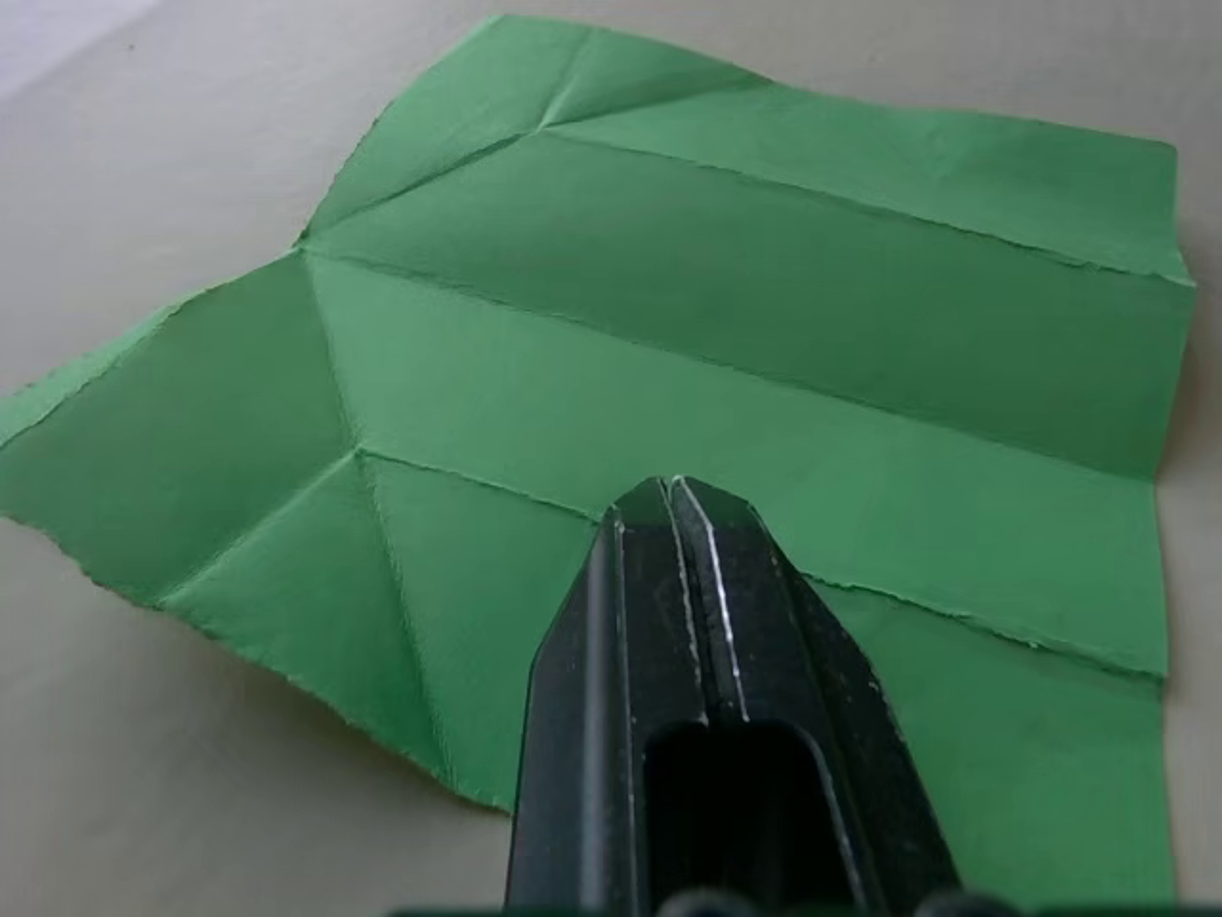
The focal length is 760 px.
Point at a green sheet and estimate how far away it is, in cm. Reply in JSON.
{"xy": [608, 258], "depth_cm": 12.5}
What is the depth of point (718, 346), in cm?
12.0
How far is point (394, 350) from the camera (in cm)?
11.7
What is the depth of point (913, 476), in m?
0.105
